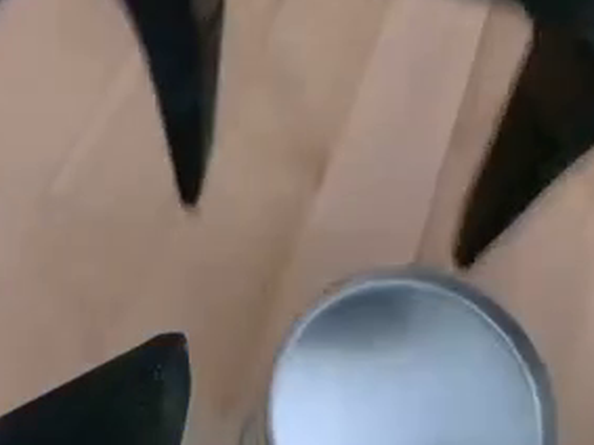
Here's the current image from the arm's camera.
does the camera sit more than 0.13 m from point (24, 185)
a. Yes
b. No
a. Yes
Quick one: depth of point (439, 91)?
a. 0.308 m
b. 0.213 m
a. 0.308 m
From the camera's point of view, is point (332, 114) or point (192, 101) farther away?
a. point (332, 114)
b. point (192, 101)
a. point (332, 114)
